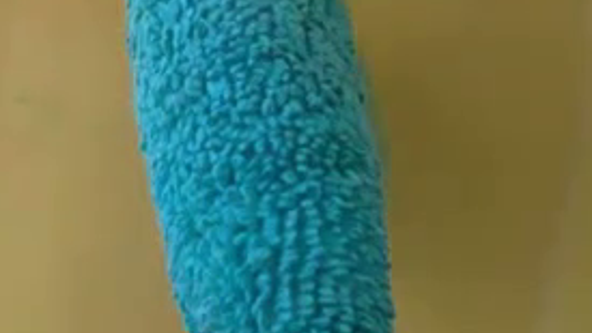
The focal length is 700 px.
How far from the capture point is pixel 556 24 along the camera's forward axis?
159mm

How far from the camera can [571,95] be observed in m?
0.159

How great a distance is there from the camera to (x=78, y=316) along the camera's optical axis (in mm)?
171

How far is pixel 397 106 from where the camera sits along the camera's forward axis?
0.163 metres

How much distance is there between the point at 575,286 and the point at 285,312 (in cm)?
11.2

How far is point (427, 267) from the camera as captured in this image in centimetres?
16.4

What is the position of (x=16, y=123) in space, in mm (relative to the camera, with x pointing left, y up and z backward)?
(70, 11, -170)

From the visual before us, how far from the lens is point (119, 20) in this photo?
166mm

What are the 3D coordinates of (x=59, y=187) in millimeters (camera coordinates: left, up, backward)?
(59, -5, -170)

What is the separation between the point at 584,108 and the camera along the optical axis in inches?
6.27

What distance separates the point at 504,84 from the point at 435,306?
52 millimetres

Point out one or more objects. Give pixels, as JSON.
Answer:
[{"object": "rolled teal-blue microfiber towel", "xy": [259, 200]}]

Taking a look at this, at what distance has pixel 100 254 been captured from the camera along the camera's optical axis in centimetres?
16.9

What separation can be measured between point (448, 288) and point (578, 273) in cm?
2.8
